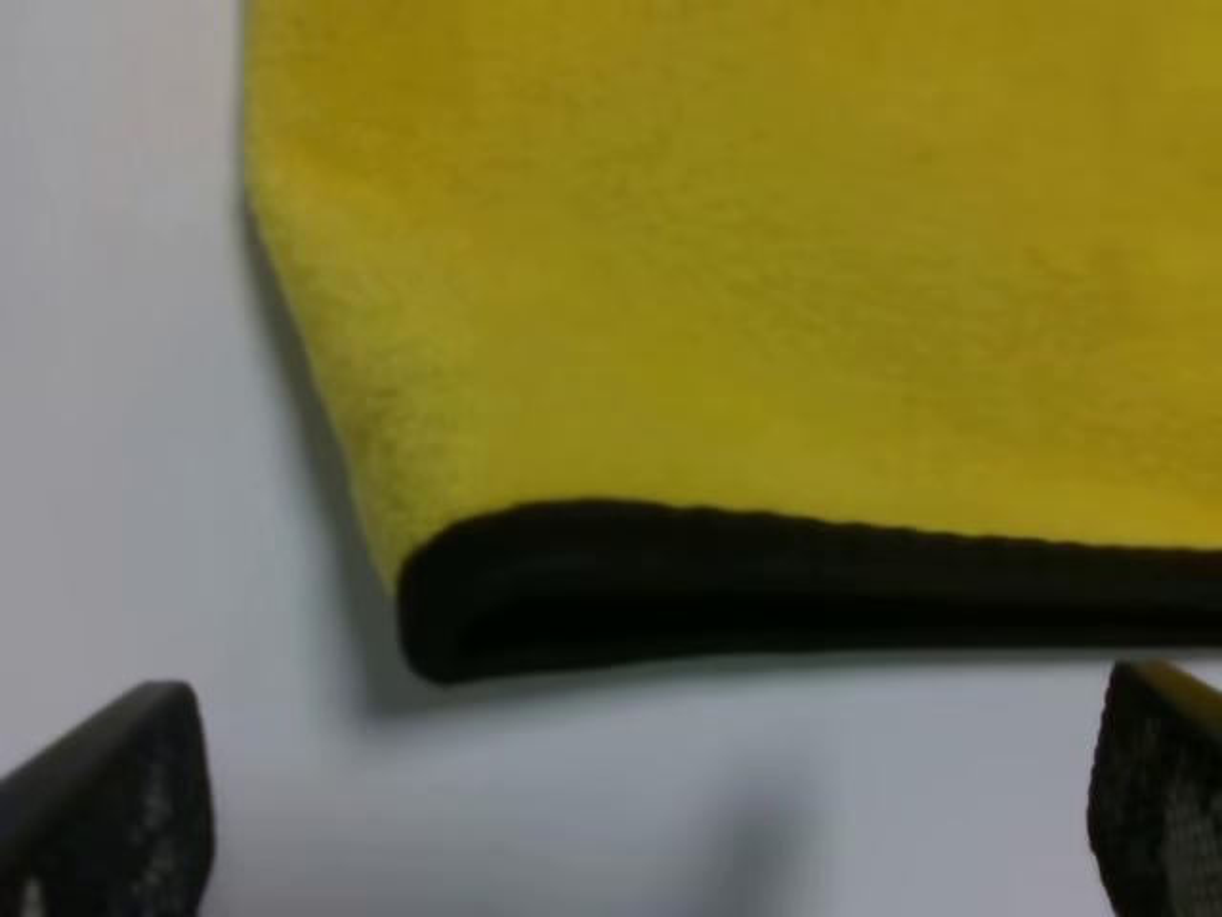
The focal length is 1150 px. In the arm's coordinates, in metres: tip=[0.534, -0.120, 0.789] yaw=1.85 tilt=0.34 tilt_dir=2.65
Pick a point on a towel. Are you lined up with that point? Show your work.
Towel: at (802, 583)
Where the gripper would land: (591, 676)
Gap right in the image ≈ 0.025 m
Gap up in the image ≈ 0.012 m
Image right, in the arm's axes = (cos(yaw), sin(yaw)) = (cos(1.85), sin(1.85)) = (-0.276, 0.961)
Image up, in the arm's axes = (-sin(yaw), cos(yaw)) = (-0.961, -0.276)
Move = gap right * image right + gap up * image up = 0.025 * (-0.276, 0.961) + 0.012 * (-0.961, -0.276) = (-0.018, 0.021) m
Goal = tip + move = (0.534, -0.120) + (-0.018, 0.021) = (0.516, -0.099) m
Distance to move = sqrt((-0.018)^2 + 0.021^2) = 0.028 m
Lined up (within 0.02 m)? 0.028 >= 0.02, so no
